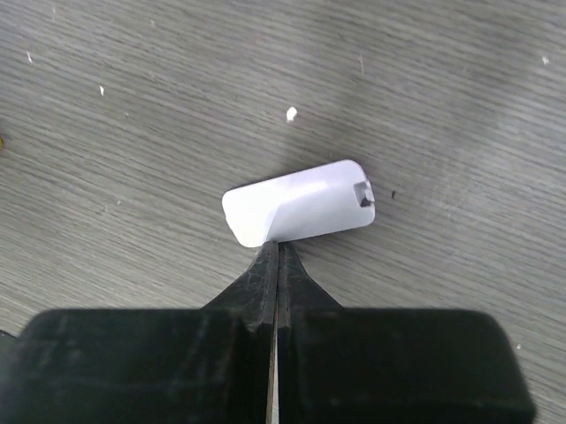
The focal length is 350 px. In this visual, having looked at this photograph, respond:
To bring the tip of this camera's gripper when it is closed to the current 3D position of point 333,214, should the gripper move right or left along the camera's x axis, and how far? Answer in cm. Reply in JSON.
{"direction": "right", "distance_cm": 2.2}

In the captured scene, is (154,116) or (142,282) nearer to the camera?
(154,116)

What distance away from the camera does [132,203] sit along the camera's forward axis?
15.8 centimetres

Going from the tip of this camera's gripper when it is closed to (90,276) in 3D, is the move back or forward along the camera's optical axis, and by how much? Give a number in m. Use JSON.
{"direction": "forward", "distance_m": 0.033}

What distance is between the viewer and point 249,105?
13.0 centimetres

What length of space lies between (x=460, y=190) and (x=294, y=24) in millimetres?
82

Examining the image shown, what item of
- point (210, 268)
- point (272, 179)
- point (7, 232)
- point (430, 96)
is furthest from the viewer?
point (7, 232)

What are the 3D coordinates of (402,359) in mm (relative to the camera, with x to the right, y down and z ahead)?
(11, 14, 32)

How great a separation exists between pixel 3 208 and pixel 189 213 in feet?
0.351

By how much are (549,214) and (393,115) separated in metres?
0.065

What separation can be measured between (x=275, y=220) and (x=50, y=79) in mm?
112

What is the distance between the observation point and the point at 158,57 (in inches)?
5.16

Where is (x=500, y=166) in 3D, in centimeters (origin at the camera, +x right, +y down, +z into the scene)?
(7.5, -1.6, 11.9)

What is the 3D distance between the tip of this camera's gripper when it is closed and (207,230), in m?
0.033

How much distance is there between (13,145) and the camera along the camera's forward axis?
0.530ft

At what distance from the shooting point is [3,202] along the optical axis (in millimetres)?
176

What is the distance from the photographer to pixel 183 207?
0.503 feet

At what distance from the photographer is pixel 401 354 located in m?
0.032

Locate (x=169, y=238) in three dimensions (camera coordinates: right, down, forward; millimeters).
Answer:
(-54, 13, 161)

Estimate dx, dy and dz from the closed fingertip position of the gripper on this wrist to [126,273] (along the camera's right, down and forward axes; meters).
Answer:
(-0.077, 0.013, 0.026)

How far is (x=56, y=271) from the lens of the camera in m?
0.187

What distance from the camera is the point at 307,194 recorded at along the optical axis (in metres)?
0.131

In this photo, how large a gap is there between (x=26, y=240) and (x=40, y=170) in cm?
4.5

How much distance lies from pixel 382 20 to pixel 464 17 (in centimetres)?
2.5

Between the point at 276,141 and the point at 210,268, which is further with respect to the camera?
the point at 210,268

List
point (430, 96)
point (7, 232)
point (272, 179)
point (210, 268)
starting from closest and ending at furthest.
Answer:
1. point (430, 96)
2. point (272, 179)
3. point (210, 268)
4. point (7, 232)
